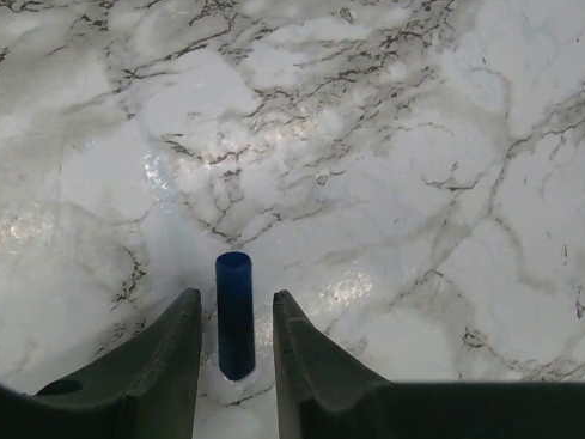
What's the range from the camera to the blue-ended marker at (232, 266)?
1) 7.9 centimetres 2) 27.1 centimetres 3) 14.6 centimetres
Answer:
3)
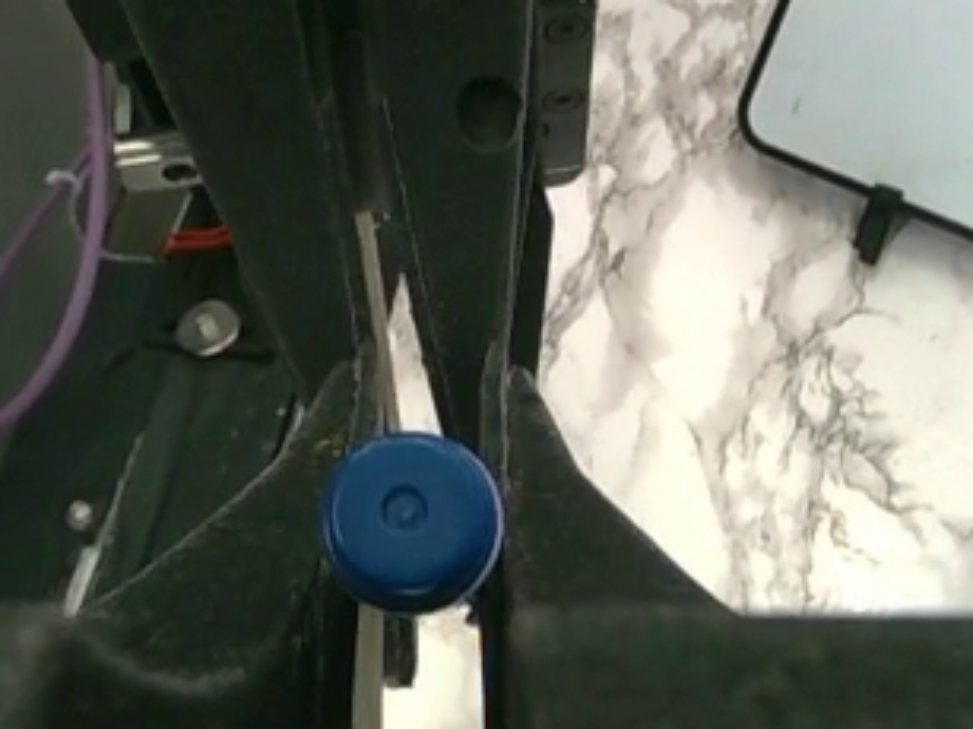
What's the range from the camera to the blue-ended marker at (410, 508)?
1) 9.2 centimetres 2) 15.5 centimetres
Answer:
1)
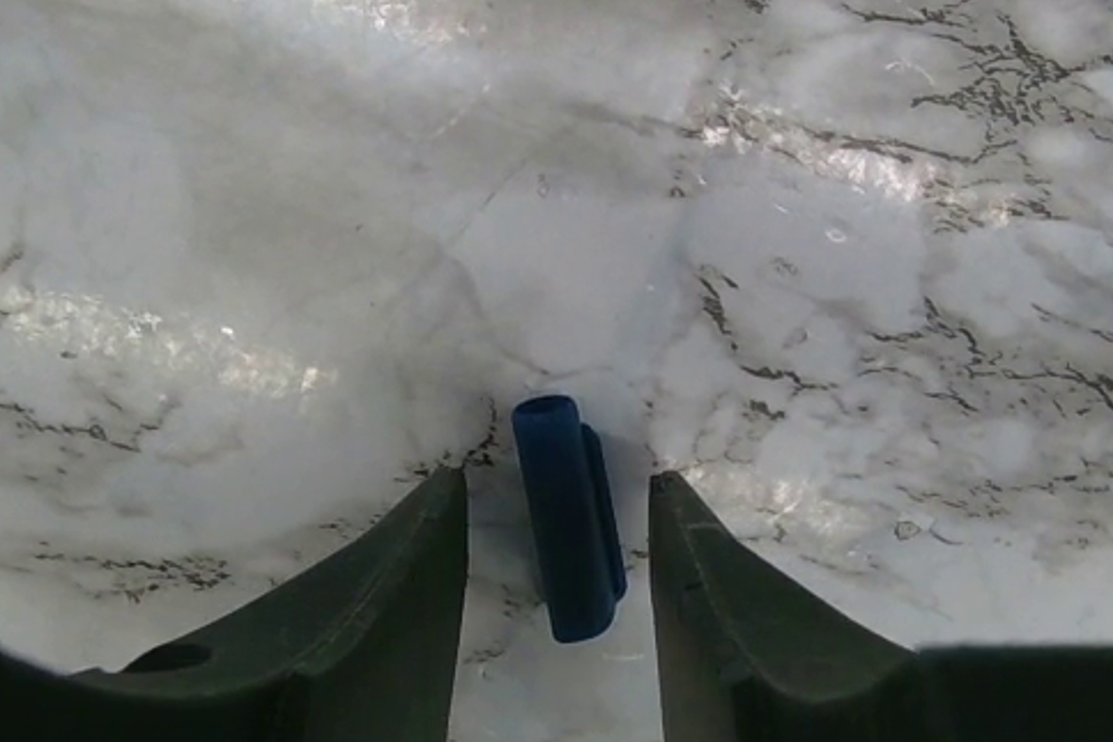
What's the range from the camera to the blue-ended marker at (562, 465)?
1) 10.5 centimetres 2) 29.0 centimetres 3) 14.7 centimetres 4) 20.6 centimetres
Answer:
3)
